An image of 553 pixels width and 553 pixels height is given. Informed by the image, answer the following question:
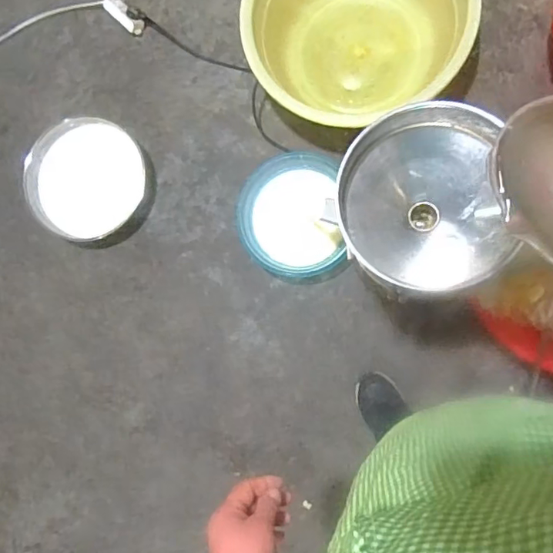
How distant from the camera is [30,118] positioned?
148.1 centimetres

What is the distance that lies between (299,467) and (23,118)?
3.900 ft

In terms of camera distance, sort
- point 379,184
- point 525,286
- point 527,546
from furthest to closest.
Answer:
point 525,286
point 379,184
point 527,546

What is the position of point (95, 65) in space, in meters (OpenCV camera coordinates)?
(-0.492, -0.572, 1.453)

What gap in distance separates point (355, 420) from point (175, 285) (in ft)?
1.819

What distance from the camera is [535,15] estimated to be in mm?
1294

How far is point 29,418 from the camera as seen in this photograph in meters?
1.403

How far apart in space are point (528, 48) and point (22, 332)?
1461 millimetres

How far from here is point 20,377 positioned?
1.415m

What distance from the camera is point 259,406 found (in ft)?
4.385

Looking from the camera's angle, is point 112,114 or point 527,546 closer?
point 527,546

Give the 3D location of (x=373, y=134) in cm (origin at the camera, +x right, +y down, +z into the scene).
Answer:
(13.2, -19.3, 73.1)

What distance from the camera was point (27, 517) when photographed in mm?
1376

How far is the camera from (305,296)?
133.2 centimetres

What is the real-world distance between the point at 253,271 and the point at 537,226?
0.851 metres

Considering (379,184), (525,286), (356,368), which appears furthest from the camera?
(356,368)

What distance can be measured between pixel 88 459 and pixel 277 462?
492mm

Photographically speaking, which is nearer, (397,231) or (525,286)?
(397,231)

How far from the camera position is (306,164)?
1242mm

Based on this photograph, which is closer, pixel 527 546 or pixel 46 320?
pixel 527 546

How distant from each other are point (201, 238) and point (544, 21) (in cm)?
97.8

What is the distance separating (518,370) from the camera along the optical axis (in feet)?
4.149

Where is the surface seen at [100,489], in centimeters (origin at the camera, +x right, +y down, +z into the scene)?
(-45.3, 54.9, 138.8)
